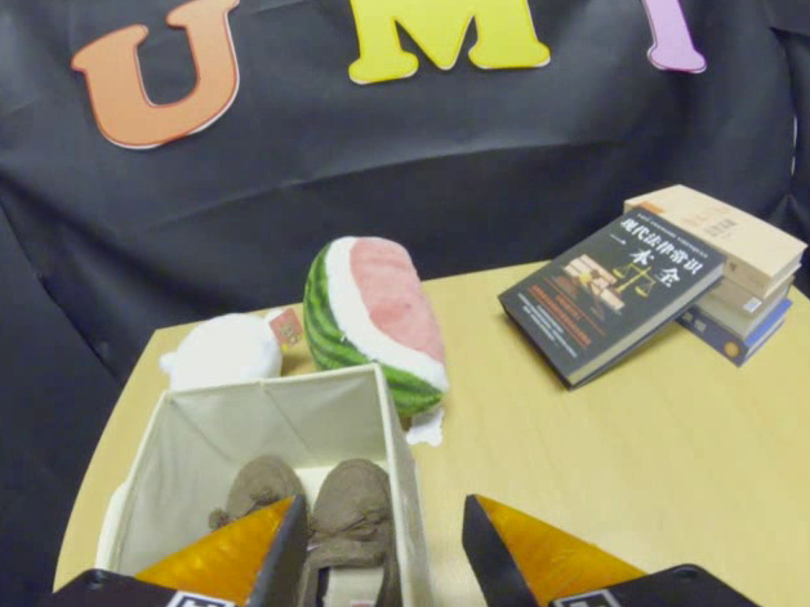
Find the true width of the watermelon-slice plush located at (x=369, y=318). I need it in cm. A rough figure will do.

Roughly 14 centimetres

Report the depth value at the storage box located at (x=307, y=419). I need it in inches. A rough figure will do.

Roughly 14 inches

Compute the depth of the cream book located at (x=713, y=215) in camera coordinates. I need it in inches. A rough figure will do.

Roughly 19 inches

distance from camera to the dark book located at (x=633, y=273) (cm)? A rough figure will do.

Roughly 46 centimetres

